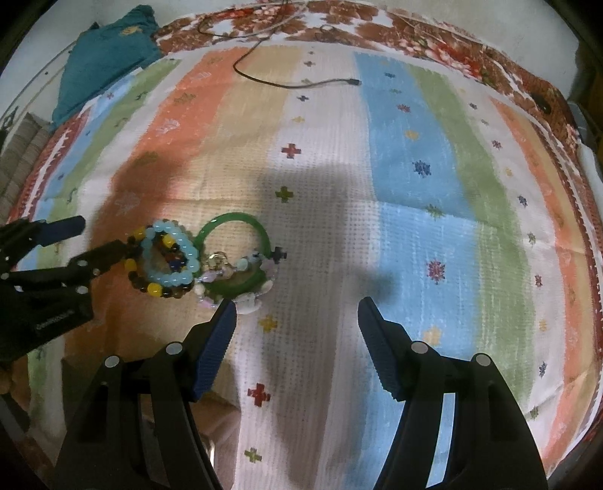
[request] How far does the camera sit from the spot at pixel x=243, y=297 in centimetres?
[reply] roughly 17.8 cm
[request] How far does the camera sit from the spot at pixel x=453, y=299 in centimetres?
[reply] roughly 17.1 cm
[request] How far does the camera sit from the spot at pixel x=355, y=422 in centimetres?
[reply] roughly 13.6 cm
[request] How far does the camera sit from the spot at pixel x=247, y=62 in centimetres?
[reply] roughly 31.8 cm
[request] How far does the camera sit from the spot at pixel x=413, y=228 in centimetres?
[reply] roughly 19.0 cm
[request] How far does the camera sit from the spot at pixel x=244, y=287 in centimetres?
[reply] roughly 18.1 cm
[request] Estimate the distance between the camera and the spot at pixel x=175, y=196. (Unit: centimetres)
[reply] roughly 21.4 cm
